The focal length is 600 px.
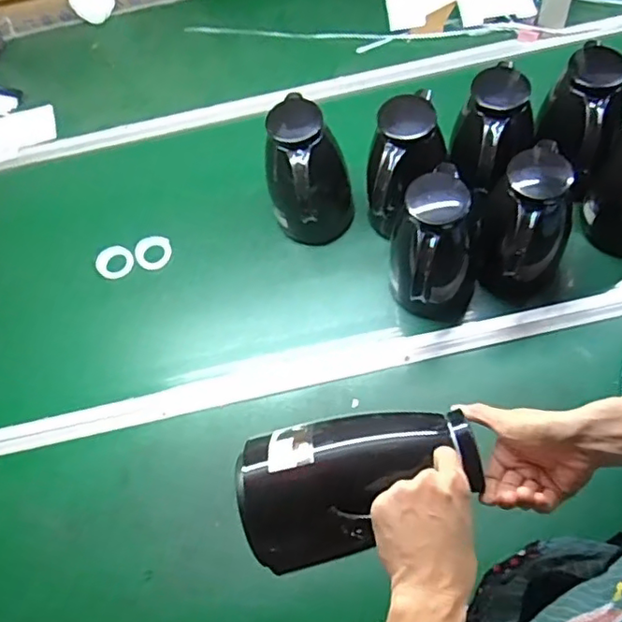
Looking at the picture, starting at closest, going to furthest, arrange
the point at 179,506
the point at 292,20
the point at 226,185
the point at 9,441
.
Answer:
the point at 179,506 → the point at 9,441 → the point at 226,185 → the point at 292,20

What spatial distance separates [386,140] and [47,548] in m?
0.728

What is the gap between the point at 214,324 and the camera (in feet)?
3.149

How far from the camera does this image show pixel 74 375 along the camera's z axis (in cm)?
93.9

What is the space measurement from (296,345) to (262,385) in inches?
3.21

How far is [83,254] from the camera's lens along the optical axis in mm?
1017

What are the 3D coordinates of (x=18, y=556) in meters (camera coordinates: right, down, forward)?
(-0.402, 0.340, 0.848)

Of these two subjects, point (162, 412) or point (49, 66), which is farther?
point (49, 66)

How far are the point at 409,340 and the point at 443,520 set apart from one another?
47.3 cm

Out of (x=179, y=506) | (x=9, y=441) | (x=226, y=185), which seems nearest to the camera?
(x=179, y=506)

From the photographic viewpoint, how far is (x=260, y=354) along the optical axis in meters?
0.918

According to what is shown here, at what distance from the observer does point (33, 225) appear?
1.015m

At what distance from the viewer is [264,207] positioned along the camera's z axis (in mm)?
1024

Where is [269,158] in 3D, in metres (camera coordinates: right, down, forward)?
(-0.061, -0.230, 0.933)

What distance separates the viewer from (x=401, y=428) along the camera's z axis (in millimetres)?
556

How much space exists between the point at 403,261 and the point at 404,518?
0.511 metres

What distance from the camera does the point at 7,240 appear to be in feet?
3.279

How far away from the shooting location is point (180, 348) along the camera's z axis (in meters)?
0.944

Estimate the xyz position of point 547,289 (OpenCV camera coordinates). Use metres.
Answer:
(0.378, -0.033, 0.941)

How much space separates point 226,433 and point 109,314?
298mm

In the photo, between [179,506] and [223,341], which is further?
[223,341]

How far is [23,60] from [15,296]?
57.0cm
